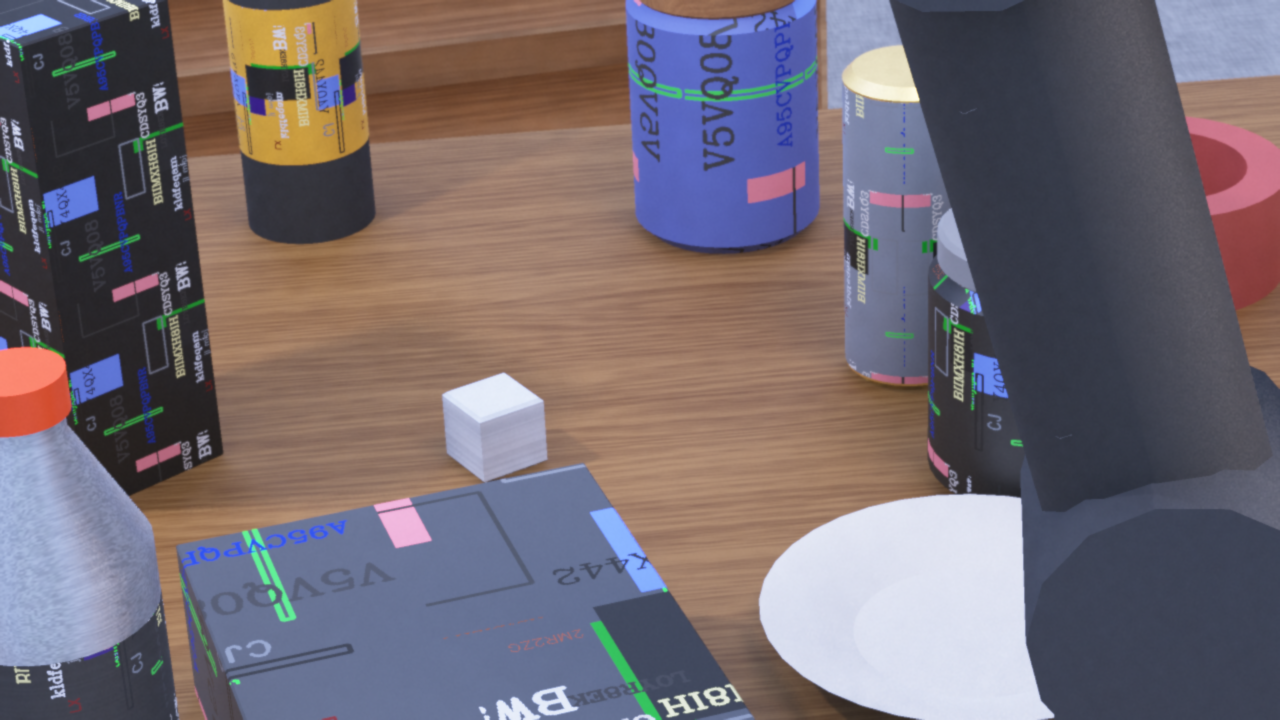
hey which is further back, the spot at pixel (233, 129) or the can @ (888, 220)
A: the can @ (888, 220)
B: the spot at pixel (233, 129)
B

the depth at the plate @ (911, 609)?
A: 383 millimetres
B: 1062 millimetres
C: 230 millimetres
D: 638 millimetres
B

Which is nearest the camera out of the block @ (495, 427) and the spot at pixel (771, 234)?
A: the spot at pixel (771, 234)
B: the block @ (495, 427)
B

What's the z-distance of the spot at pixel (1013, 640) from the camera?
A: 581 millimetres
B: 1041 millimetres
B

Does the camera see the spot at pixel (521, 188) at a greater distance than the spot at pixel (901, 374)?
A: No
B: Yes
B

